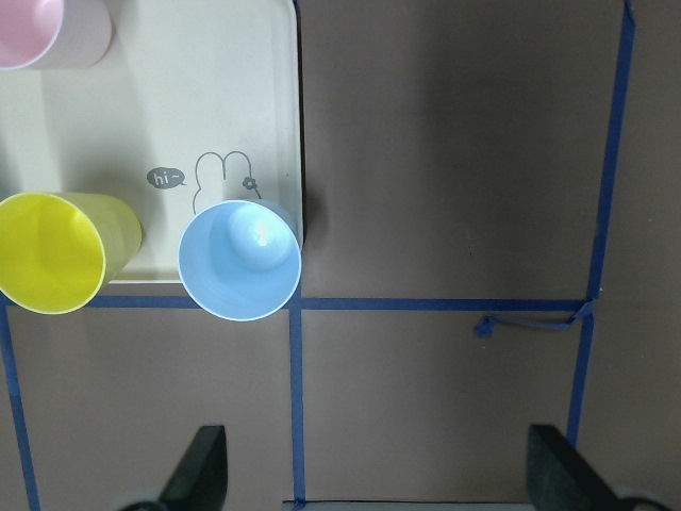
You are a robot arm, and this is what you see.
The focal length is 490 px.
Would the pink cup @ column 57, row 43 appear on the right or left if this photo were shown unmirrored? left
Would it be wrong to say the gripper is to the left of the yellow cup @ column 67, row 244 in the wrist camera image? yes
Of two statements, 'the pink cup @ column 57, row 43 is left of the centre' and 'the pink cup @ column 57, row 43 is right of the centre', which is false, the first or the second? the second
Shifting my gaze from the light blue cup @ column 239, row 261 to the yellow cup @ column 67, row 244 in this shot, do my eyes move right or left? left
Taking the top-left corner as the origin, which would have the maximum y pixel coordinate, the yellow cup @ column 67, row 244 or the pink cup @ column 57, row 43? the yellow cup
